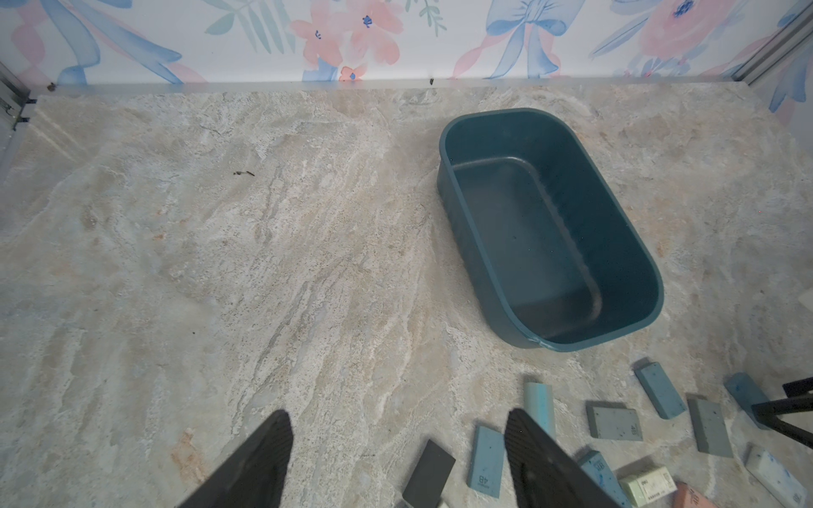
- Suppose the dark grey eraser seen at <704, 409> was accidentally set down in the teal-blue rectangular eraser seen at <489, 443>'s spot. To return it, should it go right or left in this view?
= right
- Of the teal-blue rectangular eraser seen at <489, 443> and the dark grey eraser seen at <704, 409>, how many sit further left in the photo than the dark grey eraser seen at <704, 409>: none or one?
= one
